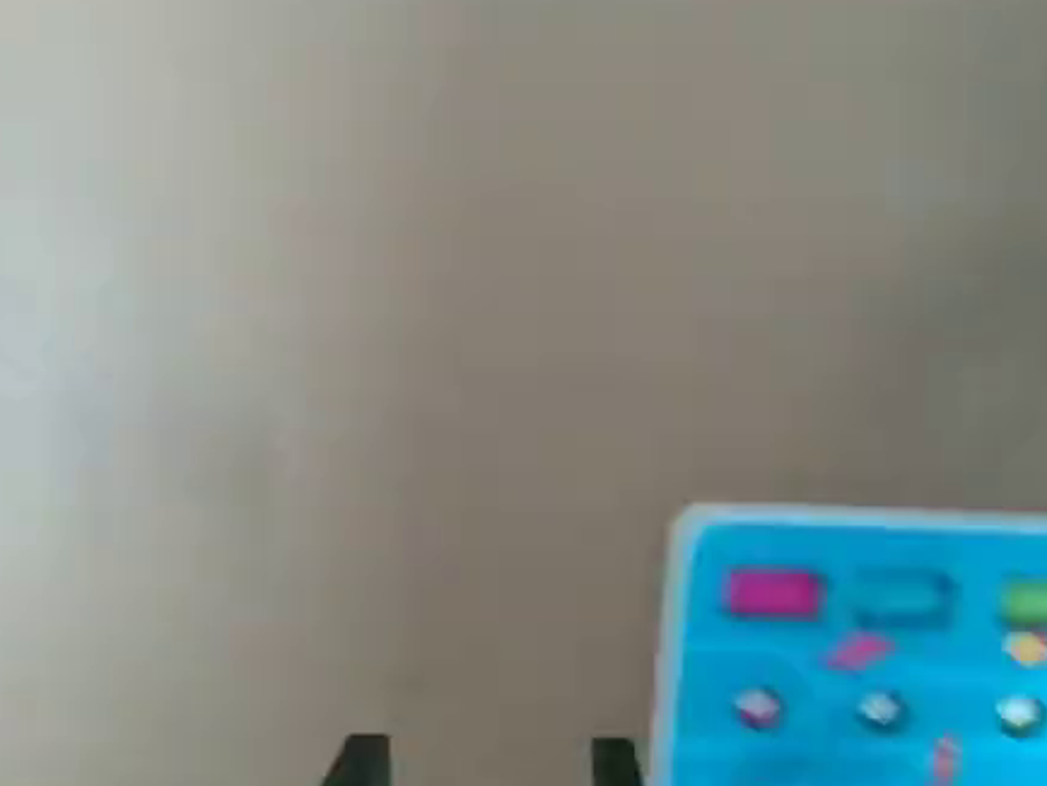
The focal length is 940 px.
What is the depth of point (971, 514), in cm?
23.7
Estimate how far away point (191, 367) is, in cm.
22.5
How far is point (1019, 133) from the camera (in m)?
0.21
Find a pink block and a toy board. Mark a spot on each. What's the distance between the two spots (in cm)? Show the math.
Pink block: at (782, 594), depth ≈ 23.9 cm
Toy board: at (1024, 719), depth ≈ 24.9 cm
Difference across the image ≈ 7.6 cm
Depth difference = 24.9 − 23.9 = 1.0 cm
Straight-line distance = √(difference across the image² + depth difference²) = √(7.6² + 1.0²) = 7.7 cm
